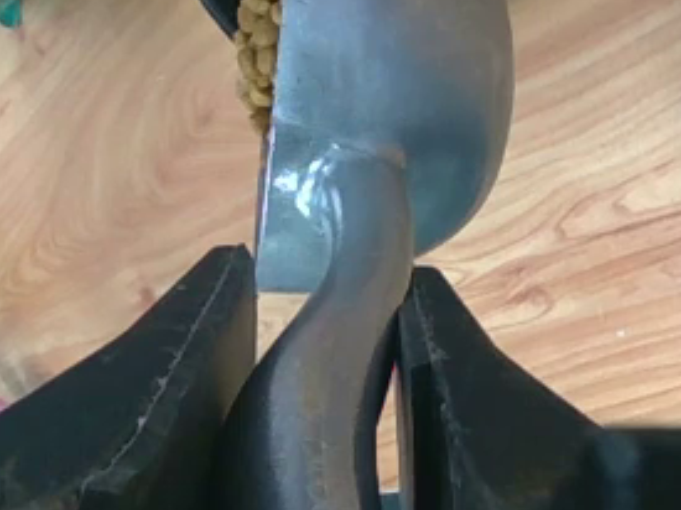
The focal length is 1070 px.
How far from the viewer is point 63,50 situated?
0.53 m

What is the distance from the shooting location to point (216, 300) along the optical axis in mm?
125

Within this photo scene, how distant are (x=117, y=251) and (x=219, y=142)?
12.9 centimetres

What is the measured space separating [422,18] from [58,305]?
0.51 metres

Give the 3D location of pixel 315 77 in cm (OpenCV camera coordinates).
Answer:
(-0.4, -2.6, 15.5)

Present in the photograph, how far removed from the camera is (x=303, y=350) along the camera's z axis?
0.12 meters

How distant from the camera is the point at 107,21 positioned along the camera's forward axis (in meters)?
0.49

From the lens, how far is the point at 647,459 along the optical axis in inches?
1.37

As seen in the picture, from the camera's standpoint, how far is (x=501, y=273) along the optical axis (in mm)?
348

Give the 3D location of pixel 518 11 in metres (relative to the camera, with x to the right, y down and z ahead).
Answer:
(0.052, -0.072, 0.306)

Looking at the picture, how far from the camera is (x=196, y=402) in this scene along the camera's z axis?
0.10 m

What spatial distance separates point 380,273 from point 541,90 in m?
0.19

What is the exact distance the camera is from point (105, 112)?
519 millimetres

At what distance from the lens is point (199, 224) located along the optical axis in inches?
19.04

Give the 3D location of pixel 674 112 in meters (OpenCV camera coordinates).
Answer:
(0.089, -0.038, 0.279)
